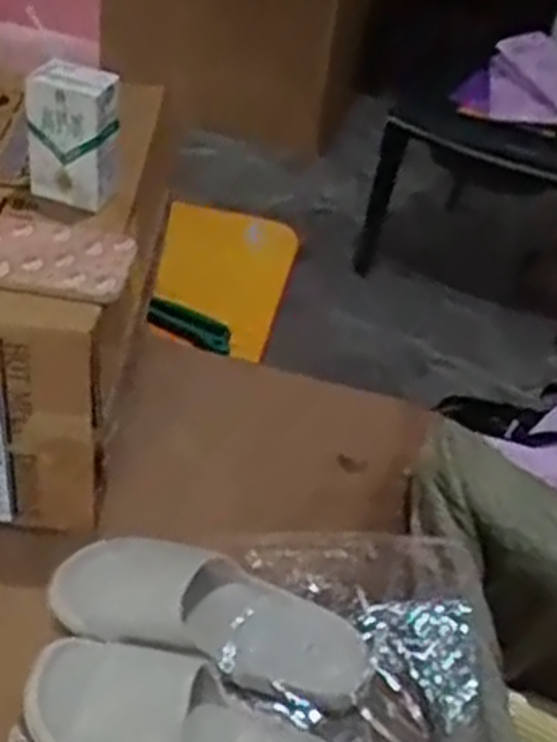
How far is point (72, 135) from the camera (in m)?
0.747
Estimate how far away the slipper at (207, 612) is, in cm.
76.9
